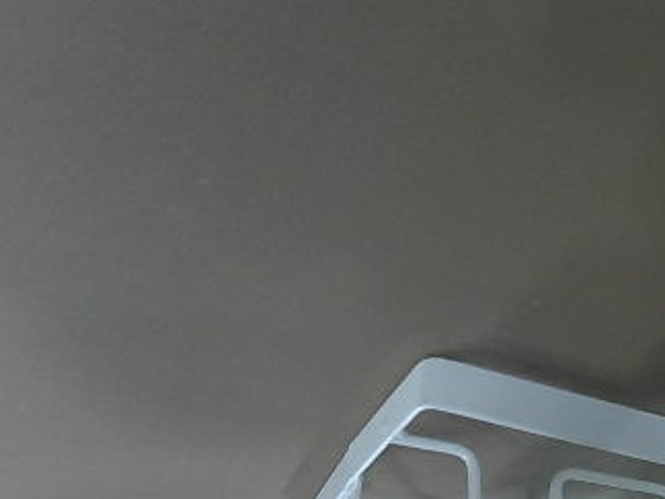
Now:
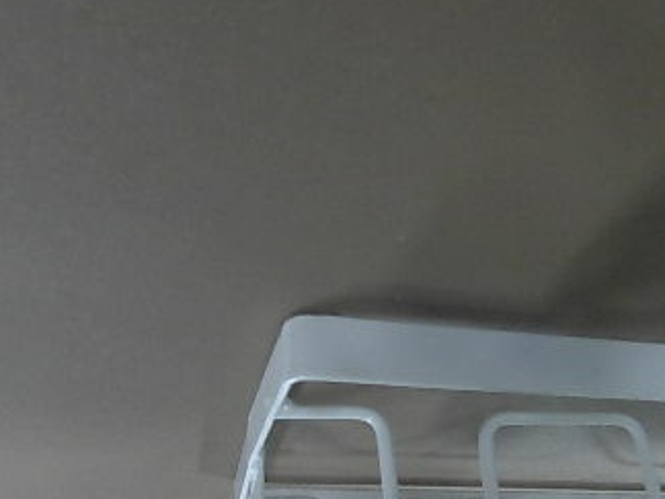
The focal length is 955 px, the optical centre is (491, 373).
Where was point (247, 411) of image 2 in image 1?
[351, 439]
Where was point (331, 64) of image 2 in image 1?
[539, 165]
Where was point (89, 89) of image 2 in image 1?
[362, 156]
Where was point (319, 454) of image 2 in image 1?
[390, 493]
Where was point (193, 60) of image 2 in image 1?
[445, 148]
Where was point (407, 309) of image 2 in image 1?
[518, 365]
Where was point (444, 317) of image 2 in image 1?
[544, 377]
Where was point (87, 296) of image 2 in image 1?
[274, 315]
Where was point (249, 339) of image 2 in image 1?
[382, 373]
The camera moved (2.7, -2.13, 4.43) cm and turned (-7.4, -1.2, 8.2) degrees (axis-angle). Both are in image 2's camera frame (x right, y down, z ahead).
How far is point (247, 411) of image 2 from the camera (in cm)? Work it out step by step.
In image 1: (351, 439)
Lens distortion: small
Without the rotation = (351, 439) rotated by (7.4, 1.2, -8.2) degrees = (374, 334)
Parallax in x = 374 - 247 = 127 px
Pixels from centre = 374 - 491 = -117 px
Depth = (focal length × move right - pixels from centre × move ahead) / parallax = (955 × 2.7 - (-117) × 4.43) / 127 = (2578.5 - (-518.31)) / 127 = 3096.81 / 127 = 24.4 cm
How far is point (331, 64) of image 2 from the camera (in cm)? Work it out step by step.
In image 1: (539, 165)
Lens distortion: small
Without the rotation = (539, 165) rotated by (7.4, 1.2, -8.2) degrees = (521, 25)
Parallax in x = 521 - 331 = 190 px
Pixels from centre = 521 - 491 = 30 px
Depth = (focal length × move right - pixels from centre × move ahead) / parallax = (955 × 2.7 - 30 × 4.43) / 190 = (2578.5 - 132.9) / 190 = 2445.6 / 190 = 12.9 cm
